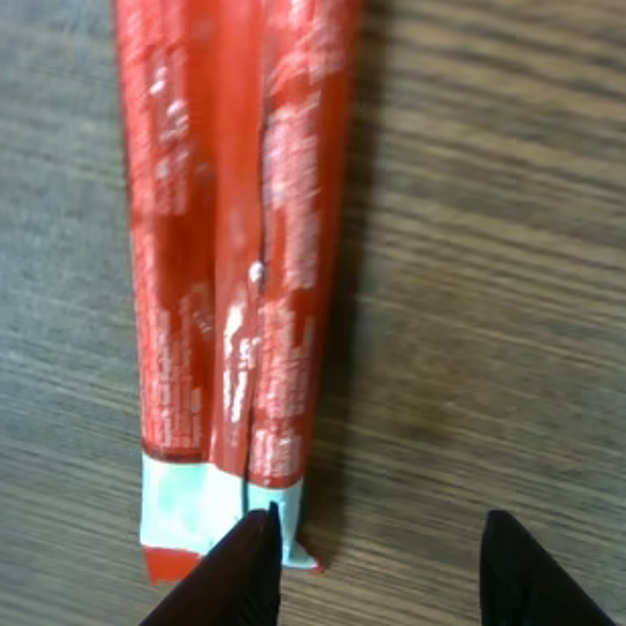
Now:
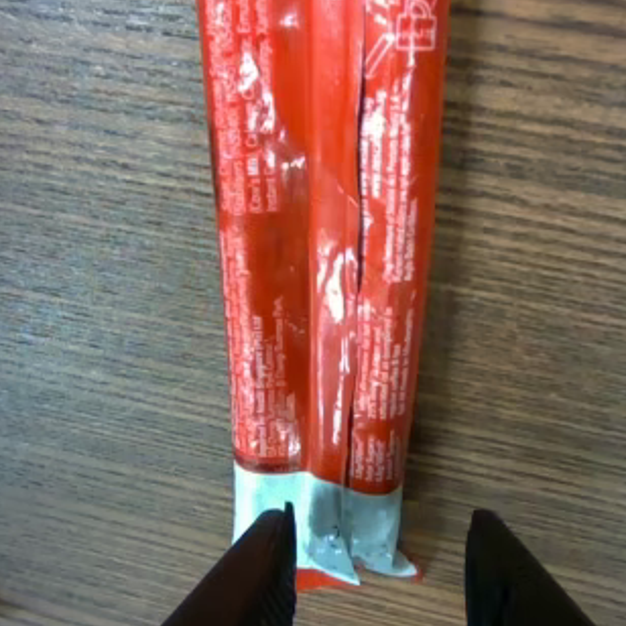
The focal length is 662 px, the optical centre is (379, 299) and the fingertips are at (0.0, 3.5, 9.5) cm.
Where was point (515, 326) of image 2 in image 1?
[416, 336]
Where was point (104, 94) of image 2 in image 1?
[28, 85]
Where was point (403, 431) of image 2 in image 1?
[304, 430]
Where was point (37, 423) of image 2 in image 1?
out of view
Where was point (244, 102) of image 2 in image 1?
[154, 109]
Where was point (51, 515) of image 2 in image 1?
out of view
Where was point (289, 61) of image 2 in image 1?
[201, 71]
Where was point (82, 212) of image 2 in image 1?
[4, 198]
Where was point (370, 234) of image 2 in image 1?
[273, 241]
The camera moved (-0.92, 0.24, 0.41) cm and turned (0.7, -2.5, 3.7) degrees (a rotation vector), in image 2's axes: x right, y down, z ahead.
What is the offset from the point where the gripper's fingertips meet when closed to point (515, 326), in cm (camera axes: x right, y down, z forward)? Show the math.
Same point in image 1: (416, 336)
Lens distortion: small
With the camera's turn undone = (416, 336) rotated by (-0.7, 2.5, -3.7) degrees = (448, 341)
Disparity in x = 448 - 515 = -67 px
Pixels from centre = 448 - 379 = 69 px
Depth = (focal length × move right - pixels from centre × move ahead) / disparity = (662 × (-0.92) - 69 × 0.41) / (-67) = (-609.04 - 28.29) / (-67) = -637.33 / (-67) = 9.5 cm
Right of the camera = (x - centre x) × depth / focal length = (515 - 379) × 9.5 / 662 = 2.0 cm
Down from the camera = (y - centre y) × depth / focal length = (326 - 299) × 9.5 / 662 = 0.4 cm
Offset = (right, down, depth) - fingertips = (2.0, 0.4, 9.5) - (0.0, 3.5, 9.5) = (2.0, -3.1, 0.0) cm
Between the fingers? no
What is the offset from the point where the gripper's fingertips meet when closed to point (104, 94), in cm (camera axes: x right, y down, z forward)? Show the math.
Same point in image 1: (28, 85)
Lens distortion: small
With the camera's turn undone = (28, 85) rotated by (-0.7, 2.5, -3.7) degrees = (53, 120)
Disparity in x = 53 - 104 = -51 px
Pixels from centre = 53 - 379 = -326 px
Depth = (focal length × move right - pixels from centre × move ahead) / disparity = (662 × (-0.92) - (-326) × 0.41) / (-51) = (-609.04 - (-133.66)) / (-51) = -475.38 / (-51) = 9.3 cm
Right of the camera = (x - centre x) × depth / focal length = (104 - 379) × 9.3 / 662 = -3.9 cm
Down from the camera = (y - centre y) × depth / focal length = (94 - 299) × 9.3 / 662 = -2.9 cm
Offset = (right, down, depth) - fingertips = (-3.9, -2.9, 9.3) - (0.0, 3.5, 9.5) = (-3.9, -6.4, -0.2) cm
Between the fingers? no
